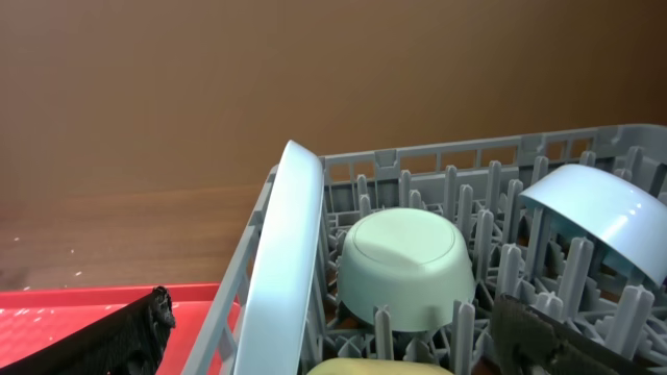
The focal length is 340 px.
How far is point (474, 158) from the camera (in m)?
0.446
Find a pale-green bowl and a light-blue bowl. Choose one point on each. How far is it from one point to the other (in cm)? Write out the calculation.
Pale-green bowl: pixel (408, 266), depth ≈ 24.7 cm
Light-blue bowl: pixel (598, 215), depth ≈ 24.5 cm
Gap across the image ≈ 14.4 cm
Depth gap = 24.7 - 24.5 = 0.2 cm
Total distance = √(gap across the image² + depth gap²) = √(14.4² + 0.2²) = 14.4 cm
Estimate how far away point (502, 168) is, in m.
0.437
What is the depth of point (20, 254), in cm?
52.7
